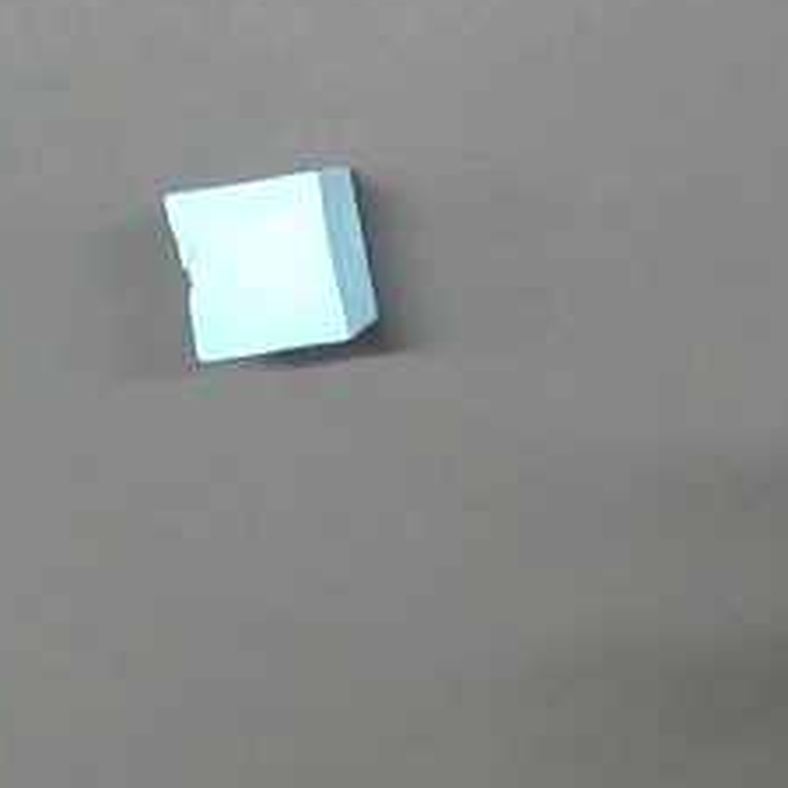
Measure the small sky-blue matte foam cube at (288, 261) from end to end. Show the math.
Physical size ≈ 6.4 cm
Endpoints: (192, 278), (361, 250)
Size in pixels = √((361 - 192)² + (278 - 250)²) = 171 px
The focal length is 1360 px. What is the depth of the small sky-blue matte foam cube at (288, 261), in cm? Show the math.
Depth = focal length · physical size / size in pixels = 1360 · 6.4 / 171 = 50.9 cm
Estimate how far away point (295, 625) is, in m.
0.594
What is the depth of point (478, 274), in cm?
55.1
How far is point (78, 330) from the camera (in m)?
0.559
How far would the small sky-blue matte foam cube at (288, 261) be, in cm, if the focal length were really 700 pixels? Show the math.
Depth = focal length · physical size / size in pixels = 700 · 6.4 / 171 = 26.2 cm
